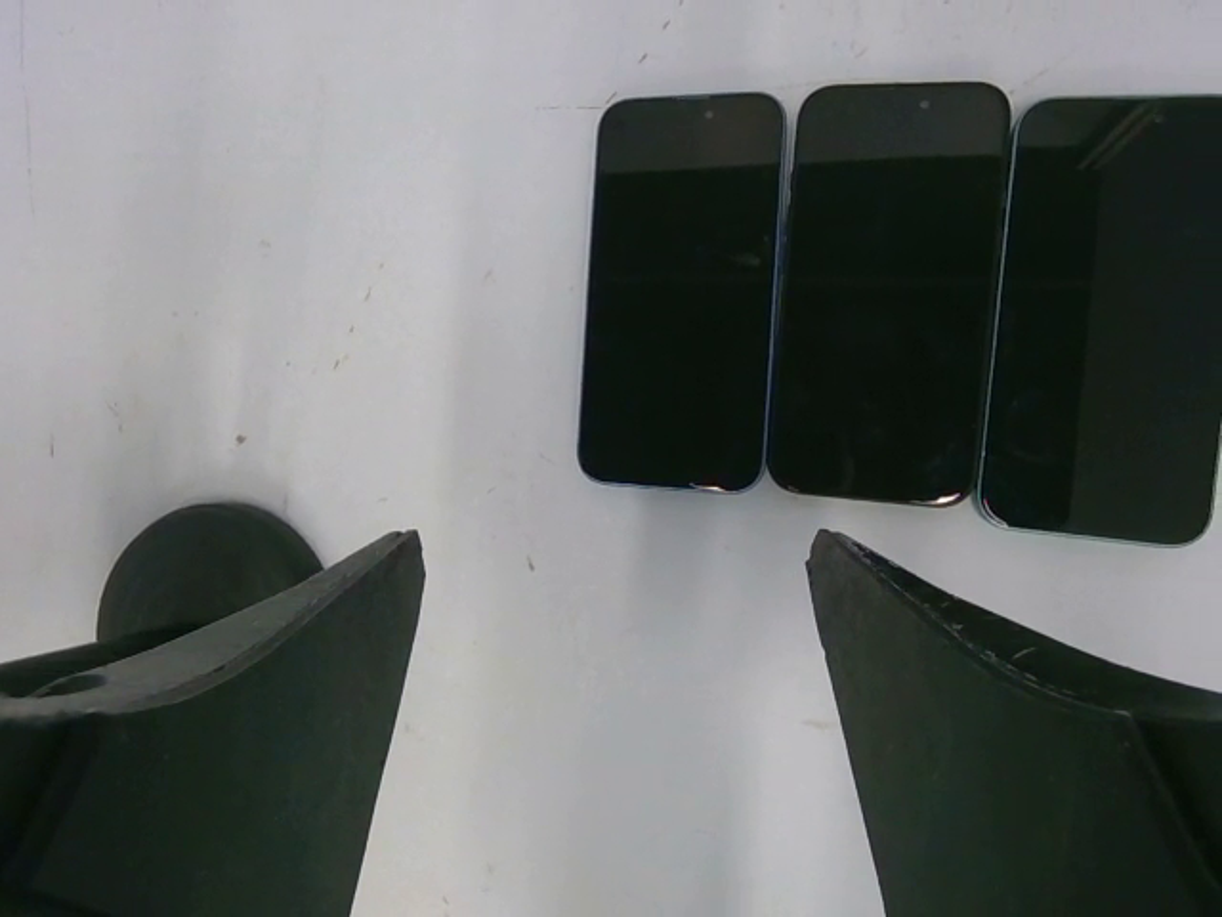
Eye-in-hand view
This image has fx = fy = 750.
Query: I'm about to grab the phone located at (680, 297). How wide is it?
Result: 70 millimeters
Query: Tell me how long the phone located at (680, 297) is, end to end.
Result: 145 millimeters
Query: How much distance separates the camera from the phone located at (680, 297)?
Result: 276 millimeters
